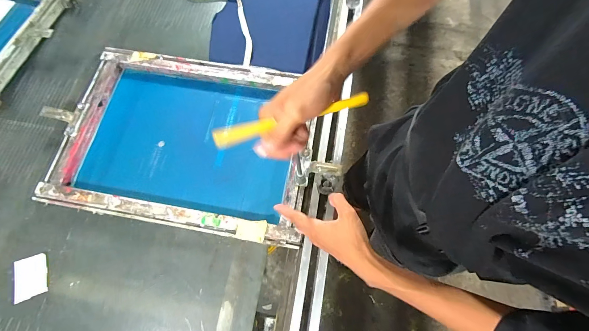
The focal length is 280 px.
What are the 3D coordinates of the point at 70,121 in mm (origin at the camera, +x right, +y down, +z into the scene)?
(-506, -100, 637)

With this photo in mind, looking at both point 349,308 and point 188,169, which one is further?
point 349,308

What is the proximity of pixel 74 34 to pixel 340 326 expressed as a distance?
1.390 m

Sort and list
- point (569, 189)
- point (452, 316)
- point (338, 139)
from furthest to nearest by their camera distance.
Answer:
1. point (338, 139)
2. point (452, 316)
3. point (569, 189)

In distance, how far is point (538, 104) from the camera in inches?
9.09

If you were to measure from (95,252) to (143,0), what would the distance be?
0.670 meters

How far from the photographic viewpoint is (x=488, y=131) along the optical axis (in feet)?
0.882

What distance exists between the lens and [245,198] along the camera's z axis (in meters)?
0.607

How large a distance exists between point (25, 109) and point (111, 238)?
1.319 feet

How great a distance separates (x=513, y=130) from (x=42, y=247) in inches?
32.24

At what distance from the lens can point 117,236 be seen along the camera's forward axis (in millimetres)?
583

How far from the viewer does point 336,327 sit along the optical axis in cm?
122.8

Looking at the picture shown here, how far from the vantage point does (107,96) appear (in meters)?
0.668

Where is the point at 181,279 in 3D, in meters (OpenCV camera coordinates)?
(-0.221, 0.223, 0.550)

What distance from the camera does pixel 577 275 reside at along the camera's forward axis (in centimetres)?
22.1

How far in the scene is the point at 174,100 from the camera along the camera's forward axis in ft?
2.226

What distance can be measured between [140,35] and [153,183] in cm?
39.8

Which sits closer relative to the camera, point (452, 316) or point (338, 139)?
point (452, 316)

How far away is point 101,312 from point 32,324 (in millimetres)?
132

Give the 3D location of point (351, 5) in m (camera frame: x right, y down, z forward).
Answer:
(0.147, -0.414, 0.729)

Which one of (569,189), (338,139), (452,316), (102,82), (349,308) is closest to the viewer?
(569,189)

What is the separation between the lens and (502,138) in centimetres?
26.6

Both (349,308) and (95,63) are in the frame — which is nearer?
(95,63)
